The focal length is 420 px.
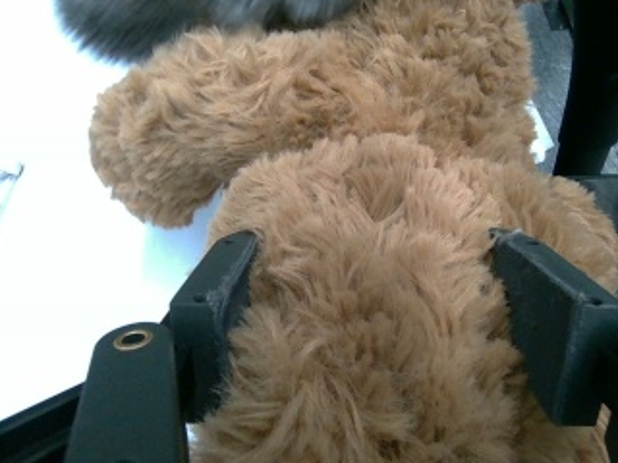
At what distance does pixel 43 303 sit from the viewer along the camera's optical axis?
0.229 metres

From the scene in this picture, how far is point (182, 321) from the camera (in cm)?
7.0

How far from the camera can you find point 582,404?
0.067 metres

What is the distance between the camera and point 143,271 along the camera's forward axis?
229mm

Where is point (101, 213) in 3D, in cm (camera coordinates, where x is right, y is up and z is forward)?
(-11.9, 1.1, 25.1)

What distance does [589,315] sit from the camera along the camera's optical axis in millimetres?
62

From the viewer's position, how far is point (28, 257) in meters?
0.244

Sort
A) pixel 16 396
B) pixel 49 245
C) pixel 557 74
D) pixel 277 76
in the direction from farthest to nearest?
1. pixel 557 74
2. pixel 49 245
3. pixel 16 396
4. pixel 277 76

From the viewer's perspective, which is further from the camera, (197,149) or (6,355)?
(6,355)

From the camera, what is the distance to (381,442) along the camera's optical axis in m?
0.069

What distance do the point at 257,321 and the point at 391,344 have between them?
26mm

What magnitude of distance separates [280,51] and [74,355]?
17.5 cm

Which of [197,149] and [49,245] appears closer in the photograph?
[197,149]

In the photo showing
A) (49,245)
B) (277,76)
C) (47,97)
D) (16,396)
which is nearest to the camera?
(277,76)

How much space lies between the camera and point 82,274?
23.4 centimetres

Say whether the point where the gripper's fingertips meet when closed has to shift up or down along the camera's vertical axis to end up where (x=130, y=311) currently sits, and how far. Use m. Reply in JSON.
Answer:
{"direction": "down", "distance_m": 0.033}

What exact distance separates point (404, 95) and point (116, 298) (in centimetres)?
17.5

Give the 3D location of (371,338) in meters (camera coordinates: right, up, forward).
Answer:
(0.012, -0.020, 0.079)

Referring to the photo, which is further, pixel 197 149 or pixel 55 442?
pixel 197 149

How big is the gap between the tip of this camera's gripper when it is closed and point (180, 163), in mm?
84

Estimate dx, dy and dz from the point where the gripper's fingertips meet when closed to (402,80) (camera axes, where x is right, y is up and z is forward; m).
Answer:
(0.015, 0.061, 0.032)

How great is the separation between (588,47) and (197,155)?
0.359 metres

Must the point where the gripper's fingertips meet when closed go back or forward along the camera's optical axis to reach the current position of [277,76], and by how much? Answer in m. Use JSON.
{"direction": "forward", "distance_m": 0.036}

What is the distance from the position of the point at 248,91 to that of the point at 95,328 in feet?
0.484

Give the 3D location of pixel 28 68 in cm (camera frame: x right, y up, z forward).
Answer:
(-20.5, 12.0, 32.0)

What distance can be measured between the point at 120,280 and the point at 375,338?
0.187 metres

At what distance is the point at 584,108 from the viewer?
393mm
